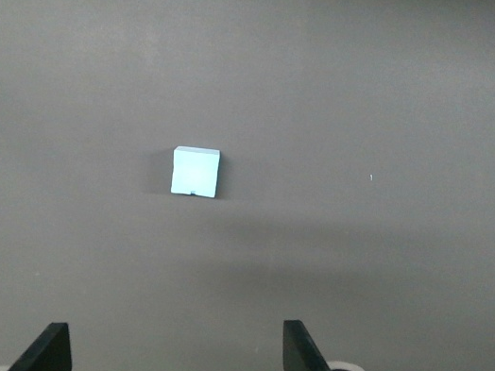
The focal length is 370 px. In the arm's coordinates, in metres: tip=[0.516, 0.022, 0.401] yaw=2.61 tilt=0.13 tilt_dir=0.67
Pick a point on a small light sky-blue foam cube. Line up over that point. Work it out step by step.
Small light sky-blue foam cube: pixel (195, 164)
Where the gripper would land: (206, 195)
Error right in the picture ≈ -0.014 m
Error up in the picture ≈ 0.046 m
Picture right, in the arm's axes = (cos(yaw), sin(yaw)) = (cos(2.61), sin(2.61)) = (-0.862, 0.507)
Picture up, in the arm's axes = (-sin(yaw), cos(yaw)) = (-0.507, -0.862)
Move = error right · picture right + error up · picture up = -0.014 · (-0.862, 0.507) + 0.046 · (-0.507, -0.862) = (-0.011, -0.047) m
New position = tip + move = (0.516, 0.022) + (-0.011, -0.047) = (0.505, -0.025) m
Distance to move = √((-0.011)² + (-0.047)²) = 0.048 m
Lined up to begin with (within 0.02 m)? 0.048 ≥ 0.02, so no
